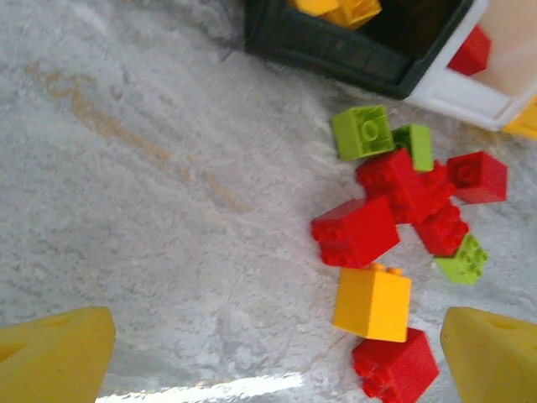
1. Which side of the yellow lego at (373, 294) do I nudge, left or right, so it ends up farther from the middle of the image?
left
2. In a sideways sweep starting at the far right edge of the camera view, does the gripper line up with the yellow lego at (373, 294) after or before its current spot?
before
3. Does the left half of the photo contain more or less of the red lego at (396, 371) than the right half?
less
